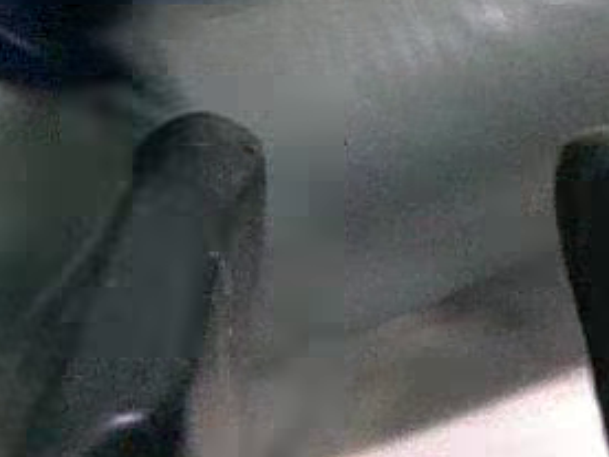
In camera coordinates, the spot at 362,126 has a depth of 552 millimetres.
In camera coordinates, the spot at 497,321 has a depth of 858 millimetres.
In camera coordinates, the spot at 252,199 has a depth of 89 millimetres.
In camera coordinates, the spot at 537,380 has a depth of 819 millimetres.
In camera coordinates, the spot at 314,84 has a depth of 560 millimetres.
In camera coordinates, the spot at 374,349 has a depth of 909 millimetres.
